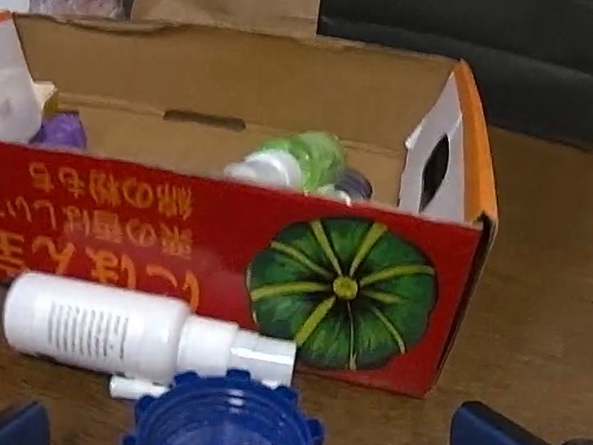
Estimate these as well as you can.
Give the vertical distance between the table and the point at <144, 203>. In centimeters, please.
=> 5.8 cm
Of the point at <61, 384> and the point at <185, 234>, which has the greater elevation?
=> the point at <185, 234>
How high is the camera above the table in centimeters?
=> 14.7 cm
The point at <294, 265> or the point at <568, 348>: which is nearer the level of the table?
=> the point at <568, 348>
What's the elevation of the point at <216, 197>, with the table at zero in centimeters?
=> 6.5 cm
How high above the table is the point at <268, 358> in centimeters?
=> 2.0 cm
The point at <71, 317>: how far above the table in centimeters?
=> 2.6 cm
